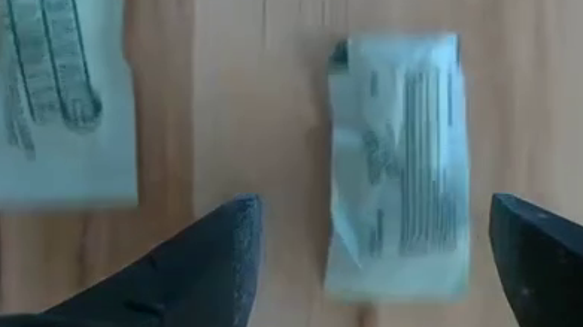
> How much should the end effector move right or left, up or down, and forward or back to get to the green packet seen at 48,109? Answer in millimeters. Roughly is fine. Write numbers in words.
left by seventy-one millimetres, up by twenty-four millimetres, forward by one millimetre
> Tell me the sideways offset of the pale green-and-white packet seen at 398,254 relative to the end effector. Answer in millimeters. Roughly is fine. Write numbers in words.
right by four millimetres
> What's the camera's distance to the pale green-and-white packet seen at 398,254? Answer in millimeters. Roughly is fine. Write numbers in words.
one hundred twelve millimetres
